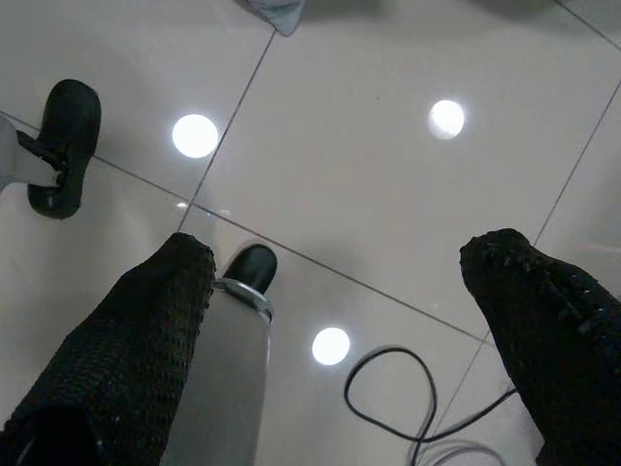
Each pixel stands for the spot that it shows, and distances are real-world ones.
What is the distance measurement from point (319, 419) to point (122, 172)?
1.667ft

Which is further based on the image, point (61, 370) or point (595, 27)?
point (595, 27)

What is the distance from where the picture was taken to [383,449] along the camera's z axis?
68.3cm

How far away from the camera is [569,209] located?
2.270 feet

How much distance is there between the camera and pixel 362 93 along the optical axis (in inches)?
24.01

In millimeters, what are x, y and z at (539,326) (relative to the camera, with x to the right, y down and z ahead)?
(43, 19, 72)

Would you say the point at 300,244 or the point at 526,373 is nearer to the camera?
the point at 526,373

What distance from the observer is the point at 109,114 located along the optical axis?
0.565 metres

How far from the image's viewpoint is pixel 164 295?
0.238 ft

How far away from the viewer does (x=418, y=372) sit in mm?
670

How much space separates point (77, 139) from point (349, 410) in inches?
23.30

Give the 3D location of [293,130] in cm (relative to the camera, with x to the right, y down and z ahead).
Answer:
(-2.4, -14.7, 60.4)

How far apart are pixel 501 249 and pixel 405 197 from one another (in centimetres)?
56.9

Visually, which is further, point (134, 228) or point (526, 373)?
point (134, 228)

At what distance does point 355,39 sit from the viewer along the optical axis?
0.597 m

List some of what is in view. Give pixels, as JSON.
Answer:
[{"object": "pillow", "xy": [277, 13]}]

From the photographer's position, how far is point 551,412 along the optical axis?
71mm

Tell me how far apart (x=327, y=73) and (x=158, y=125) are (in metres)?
0.265
